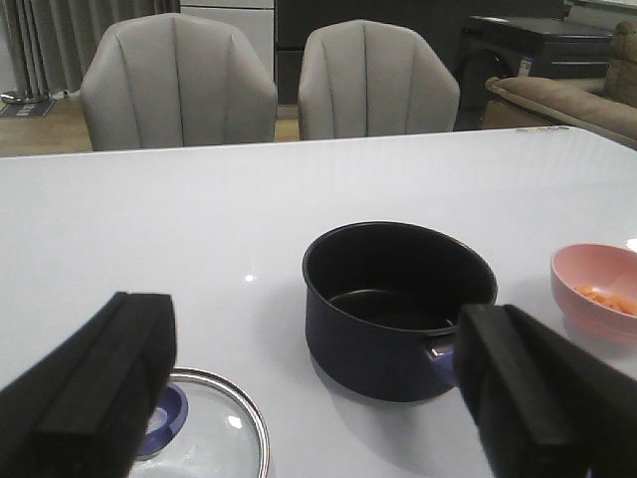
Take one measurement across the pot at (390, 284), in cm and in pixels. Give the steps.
Physical size ~ 17.2 cm
Edges: (346, 385), (423, 228)
Apparent size = sqrt((423 - 346)**2 + (385 - 228)**2) = 175 px
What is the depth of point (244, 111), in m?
1.167
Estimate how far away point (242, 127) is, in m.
1.179
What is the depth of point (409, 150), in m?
0.959
